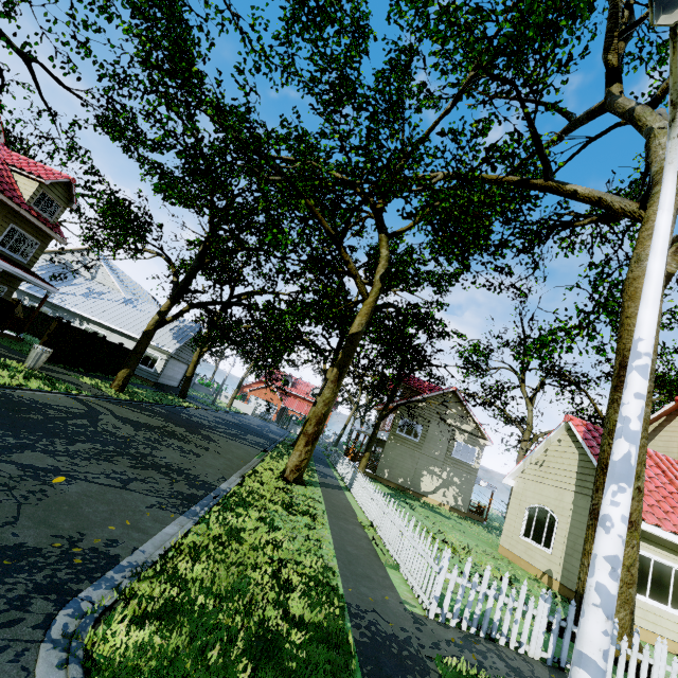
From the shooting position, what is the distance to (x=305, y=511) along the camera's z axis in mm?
9586

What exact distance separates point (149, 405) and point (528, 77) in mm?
22436

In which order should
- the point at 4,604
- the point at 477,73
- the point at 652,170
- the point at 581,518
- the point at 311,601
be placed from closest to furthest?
1. the point at 4,604
2. the point at 311,601
3. the point at 652,170
4. the point at 581,518
5. the point at 477,73

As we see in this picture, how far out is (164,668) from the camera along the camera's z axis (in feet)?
9.36

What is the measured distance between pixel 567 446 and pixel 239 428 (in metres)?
20.3

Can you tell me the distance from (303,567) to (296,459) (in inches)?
280

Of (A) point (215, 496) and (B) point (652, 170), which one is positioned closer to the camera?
(A) point (215, 496)

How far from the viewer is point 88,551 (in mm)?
4023

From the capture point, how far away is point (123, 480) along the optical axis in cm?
656

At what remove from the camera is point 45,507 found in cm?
454

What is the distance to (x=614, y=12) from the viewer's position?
13.4 metres

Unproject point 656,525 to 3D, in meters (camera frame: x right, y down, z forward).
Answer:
(10.05, 5.92, 10.74)

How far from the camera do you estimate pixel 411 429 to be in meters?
28.5

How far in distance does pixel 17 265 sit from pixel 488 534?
104ft

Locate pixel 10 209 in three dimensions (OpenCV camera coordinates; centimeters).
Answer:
(-1651, -651, 1702)

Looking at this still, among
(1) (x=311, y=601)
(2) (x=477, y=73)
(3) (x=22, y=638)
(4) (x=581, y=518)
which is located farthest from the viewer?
(2) (x=477, y=73)

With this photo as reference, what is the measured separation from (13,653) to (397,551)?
839cm

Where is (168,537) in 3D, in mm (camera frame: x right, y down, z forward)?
(-2571, 3003, 5125)

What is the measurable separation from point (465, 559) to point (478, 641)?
20.1 ft

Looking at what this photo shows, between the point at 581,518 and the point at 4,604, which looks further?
the point at 581,518

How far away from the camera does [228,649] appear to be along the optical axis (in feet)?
10.8

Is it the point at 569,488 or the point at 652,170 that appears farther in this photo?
the point at 569,488

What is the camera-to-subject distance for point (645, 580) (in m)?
10.7
